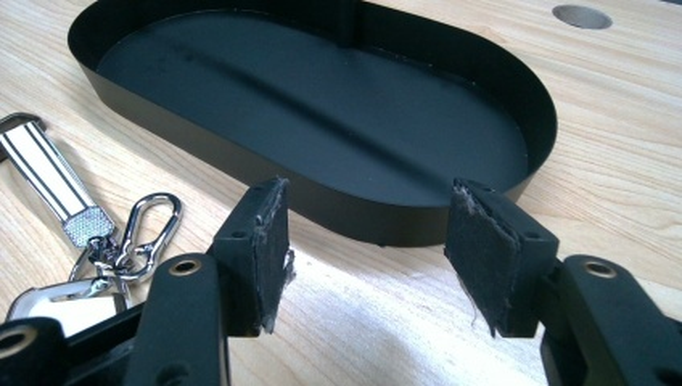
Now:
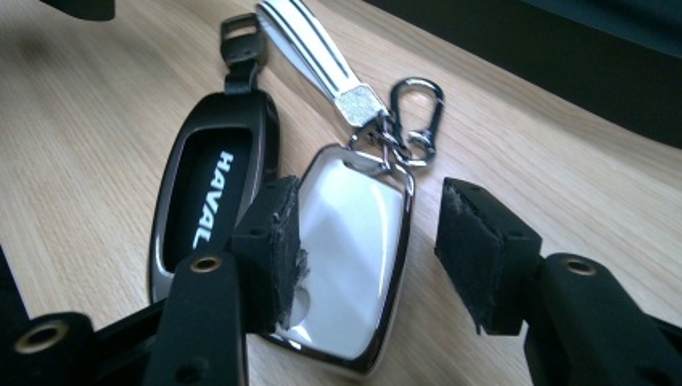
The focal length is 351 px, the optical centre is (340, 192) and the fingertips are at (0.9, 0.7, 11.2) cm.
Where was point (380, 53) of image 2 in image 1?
[138, 174]
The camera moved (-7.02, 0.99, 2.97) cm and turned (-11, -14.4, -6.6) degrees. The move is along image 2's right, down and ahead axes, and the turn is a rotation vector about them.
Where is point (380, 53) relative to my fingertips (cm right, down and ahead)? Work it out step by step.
In image 1: (138, 174)
Lens distortion: small
With the camera's turn undone = (138, 174) rotated by (11, 14.4, 6.6) degrees = (245, 93)
Shift in x = 245 − 380 = -135 px
Pixels from centre = 245 − 340 = -95 px
Depth = (focal length × move right − pixels from centre × move ahead) ÷ shift = (351 × (-7.02) − (-95) × 2.97) ÷ (-135) = (-2464.02 − (-282.15)) ÷ (-135) = -2181.87 ÷ (-135) = 16.2 cm
Right of the camera = (x − centre x) × depth ÷ focal length = (380 − 340) × 16.2 ÷ 351 = 1.8 cm
Down from the camera = (y − centre y) × depth ÷ focal length = (53 − 192) × 16.2 ÷ 351 = -6.4 cm
Offset = (right, down, depth) − fingertips = (1.8, -6.4, 16.2) − (0.9, 0.7, 11.2) = (0.9, -7.1, 5.0) cm
Is that point where the fingertips would close? no
